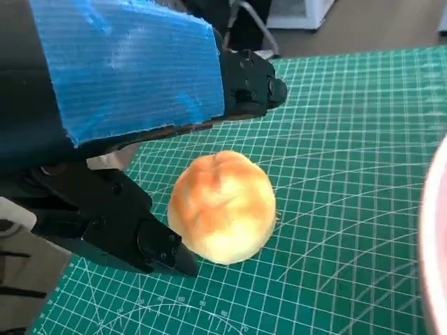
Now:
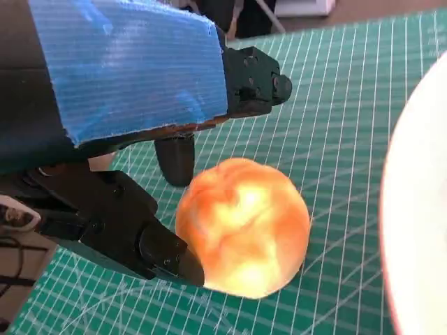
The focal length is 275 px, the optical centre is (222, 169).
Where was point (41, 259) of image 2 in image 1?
[22, 266]
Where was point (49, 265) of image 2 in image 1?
[60, 282]
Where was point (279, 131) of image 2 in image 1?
[288, 155]
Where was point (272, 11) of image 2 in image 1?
[264, 23]
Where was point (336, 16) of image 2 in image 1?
[326, 31]
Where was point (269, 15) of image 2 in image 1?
[261, 27]
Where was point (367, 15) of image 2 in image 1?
[355, 31]
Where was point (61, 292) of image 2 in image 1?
[74, 310]
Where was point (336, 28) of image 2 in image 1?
[338, 57]
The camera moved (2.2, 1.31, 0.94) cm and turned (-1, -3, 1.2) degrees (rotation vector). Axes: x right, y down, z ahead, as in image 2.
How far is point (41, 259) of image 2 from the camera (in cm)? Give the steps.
Same point in image 1: (22, 266)
Lens distortion: small
Without the rotation = (22, 266) rotated by (1, 3, -1.2) degrees = (46, 261)
Parallax in x = 46 − 41 = 5 px, too small to triangulate
Depth ≈ 119.2 cm
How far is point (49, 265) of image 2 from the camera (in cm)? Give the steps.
Same point in image 1: (60, 282)
Lens distortion: small
Without the rotation = (60, 282) rotated by (1, 3, -1.2) degrees = (82, 276)
Parallax in x = 82 − 49 = 33 px
Pixels from centre = 82 − 222 = -140 px
Depth = (focal length × move right − pixels from centre × move ahead) / parallax = (275 × 2.2 − (-140) × 0.94) / 33 = (605 − (-131.6)) / 33 = 736.6 / 33 = 22.3 cm
